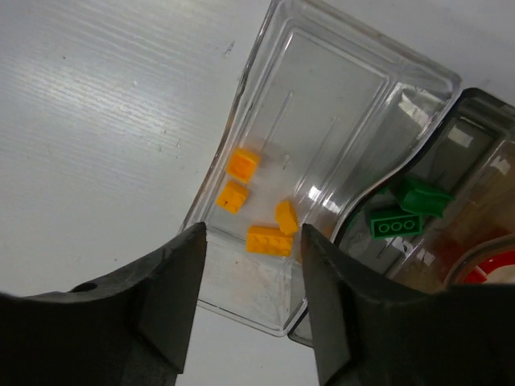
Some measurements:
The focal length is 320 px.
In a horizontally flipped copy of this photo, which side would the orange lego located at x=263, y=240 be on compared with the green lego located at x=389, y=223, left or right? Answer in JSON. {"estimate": "right"}
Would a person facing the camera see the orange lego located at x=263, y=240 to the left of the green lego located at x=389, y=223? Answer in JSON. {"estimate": "no"}
